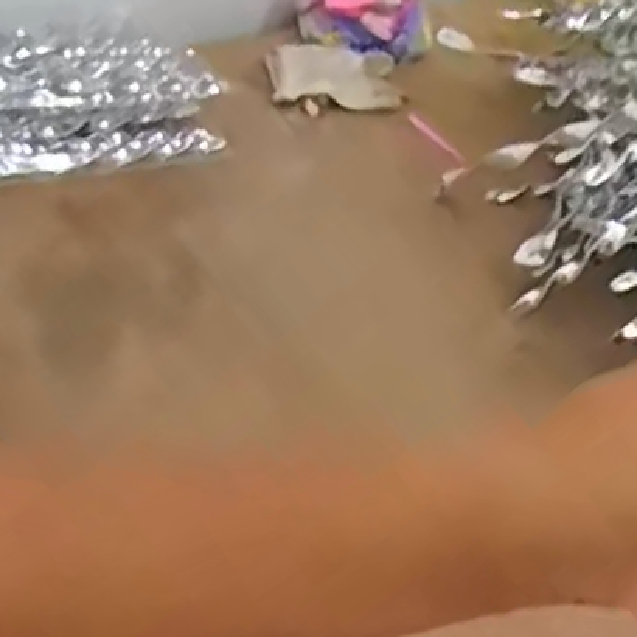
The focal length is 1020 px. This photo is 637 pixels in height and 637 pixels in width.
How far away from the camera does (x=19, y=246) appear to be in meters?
0.733

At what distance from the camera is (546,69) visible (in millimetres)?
915

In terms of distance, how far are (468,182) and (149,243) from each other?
0.271 m

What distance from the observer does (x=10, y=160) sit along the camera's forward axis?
31.54 inches

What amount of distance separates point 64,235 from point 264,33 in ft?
1.345

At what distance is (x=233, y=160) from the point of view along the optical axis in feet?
2.791

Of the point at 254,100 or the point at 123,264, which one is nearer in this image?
the point at 123,264

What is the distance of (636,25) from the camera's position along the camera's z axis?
87.7 cm

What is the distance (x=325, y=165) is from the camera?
0.849 m

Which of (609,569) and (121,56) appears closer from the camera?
(609,569)

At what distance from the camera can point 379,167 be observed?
85.6cm

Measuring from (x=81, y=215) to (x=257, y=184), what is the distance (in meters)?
0.146

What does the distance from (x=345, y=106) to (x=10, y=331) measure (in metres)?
0.417

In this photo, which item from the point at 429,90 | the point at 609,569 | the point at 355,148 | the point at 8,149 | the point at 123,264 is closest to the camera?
the point at 609,569

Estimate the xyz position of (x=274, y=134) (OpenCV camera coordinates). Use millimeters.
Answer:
(-40, -163, 895)

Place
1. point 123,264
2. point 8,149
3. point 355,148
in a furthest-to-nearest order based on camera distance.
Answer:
point 355,148 > point 8,149 > point 123,264

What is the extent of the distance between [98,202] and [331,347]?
0.257m

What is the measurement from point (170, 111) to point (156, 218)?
153 millimetres

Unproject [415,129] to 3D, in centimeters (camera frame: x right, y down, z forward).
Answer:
(8.9, -17.6, 95.5)

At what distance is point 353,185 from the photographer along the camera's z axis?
2.696ft

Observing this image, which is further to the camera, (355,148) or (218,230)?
(355,148)

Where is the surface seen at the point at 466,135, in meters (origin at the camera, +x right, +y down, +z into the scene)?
(0.153, -0.190, 1.073)

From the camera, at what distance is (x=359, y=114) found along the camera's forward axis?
956 mm
